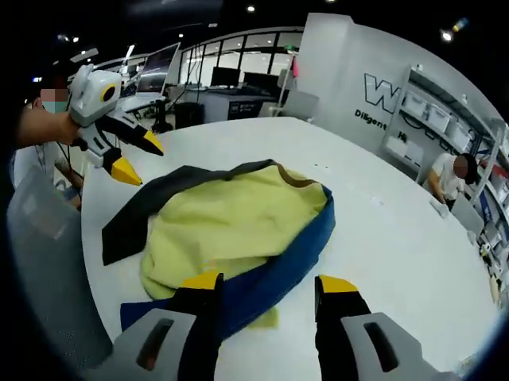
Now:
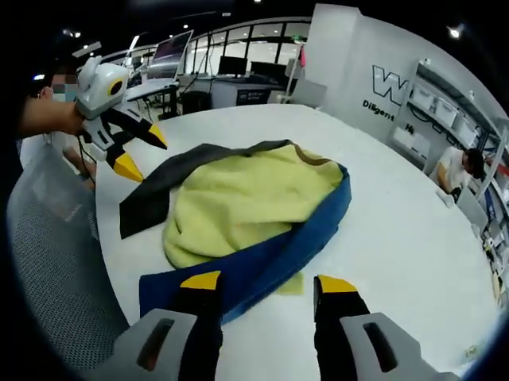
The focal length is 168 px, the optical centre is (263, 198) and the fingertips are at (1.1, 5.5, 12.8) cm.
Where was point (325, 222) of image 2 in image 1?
[305, 253]
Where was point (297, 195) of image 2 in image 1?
[275, 225]
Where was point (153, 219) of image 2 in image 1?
[132, 247]
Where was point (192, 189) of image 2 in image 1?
[168, 218]
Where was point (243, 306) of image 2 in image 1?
[225, 334]
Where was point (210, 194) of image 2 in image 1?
[186, 223]
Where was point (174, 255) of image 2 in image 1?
[150, 287]
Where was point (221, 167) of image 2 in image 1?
[199, 193]
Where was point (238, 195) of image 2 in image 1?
[214, 225]
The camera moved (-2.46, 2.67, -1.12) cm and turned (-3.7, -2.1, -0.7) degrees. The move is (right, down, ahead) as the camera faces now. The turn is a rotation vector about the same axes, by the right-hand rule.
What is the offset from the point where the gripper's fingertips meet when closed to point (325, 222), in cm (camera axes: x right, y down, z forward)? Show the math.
Same point in image 1: (305, 253)
Lens distortion: too large to triangulate
Depth ≈ 20.6 cm
Right of the camera ≈ 8.0 cm
Down from the camera ≈ 3.2 cm
Offset = (right, down, depth) - fingertips = (8.0, 3.2, 20.6) - (1.1, 5.5, 12.8) = (6.9, -2.3, 7.8) cm
Between the fingers? no
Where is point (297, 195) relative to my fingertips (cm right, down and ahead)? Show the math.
Same point in image 1: (275, 225)
Lens distortion: small
With the camera's turn undone = (275, 225) rotated by (3.7, 2.1, 0.7) degrees = (281, 214)
Shift in y = 214 - 195 = 19 px
Pixels from centre = 214 - 198 = 16 px
Depth = (focal length × move down - pixels from centre × move ahead) / shift = (168 × 2.67 - 16 × (-1.12)) / 19 = (448.56 - (-17.92)) / 19 = 466.48 / 19 = 24.6 cm
Right of the camera = (x - centre x) × depth / focal length = (297 - 263) × 24.6 / 168 = 5.0 cm
Down from the camera = (y - centre y) × depth / focal length = (195 - 198) × 24.6 / 168 = -0.4 cm
Offset = (right, down, depth) - fingertips = (5.0, -0.4, 24.6) - (1.1, 5.5, 12.8) = (3.9, -5.9, 11.8) cm
Between the fingers? no
